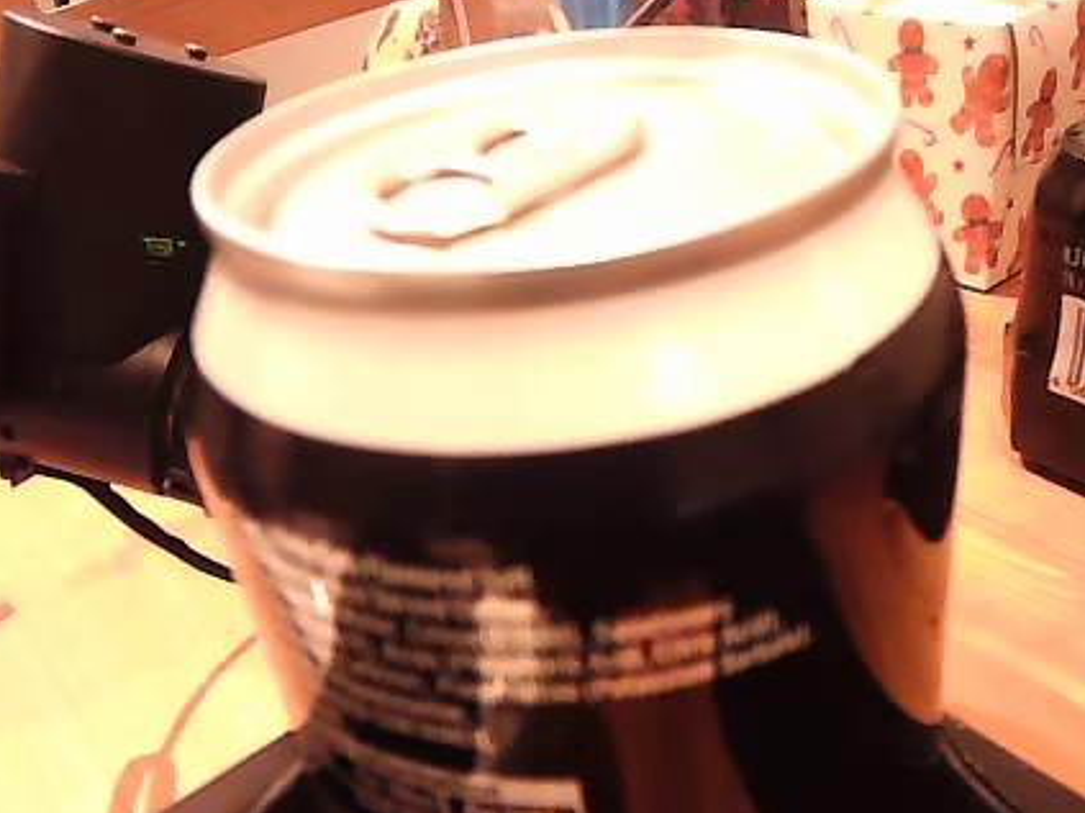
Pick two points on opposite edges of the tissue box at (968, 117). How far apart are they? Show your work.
Real size ≈ 12.3 cm
Opposite edges: (966, 9), (973, 288)
Apparent size = √((973 - 966)² + (288 - 9)²) = 279 px
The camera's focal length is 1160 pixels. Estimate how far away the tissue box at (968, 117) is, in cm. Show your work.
Depth = focal length · real size / apparent size = 1160 · 12.3 / 279 = 51.1 cm
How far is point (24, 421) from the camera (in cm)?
28.8
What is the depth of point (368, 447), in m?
0.07
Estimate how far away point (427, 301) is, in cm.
7.3
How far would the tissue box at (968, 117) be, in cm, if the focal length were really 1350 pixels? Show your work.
Depth = focal length · real size / apparent size = 1350 · 12.3 / 279 = 59.5 cm
